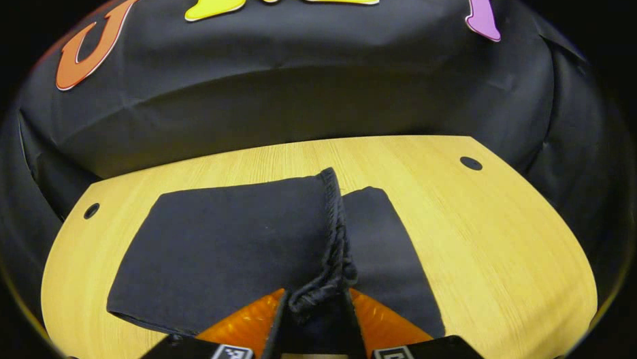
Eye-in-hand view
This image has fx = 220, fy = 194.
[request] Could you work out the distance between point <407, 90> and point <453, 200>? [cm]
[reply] 27 centimeters
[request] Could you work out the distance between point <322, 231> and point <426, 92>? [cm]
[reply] 41 centimeters
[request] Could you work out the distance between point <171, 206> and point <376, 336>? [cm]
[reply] 31 centimeters
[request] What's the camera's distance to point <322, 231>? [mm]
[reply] 213 millimeters
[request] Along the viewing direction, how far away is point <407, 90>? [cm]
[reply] 40 centimeters
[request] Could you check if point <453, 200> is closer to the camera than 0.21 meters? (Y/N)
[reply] N
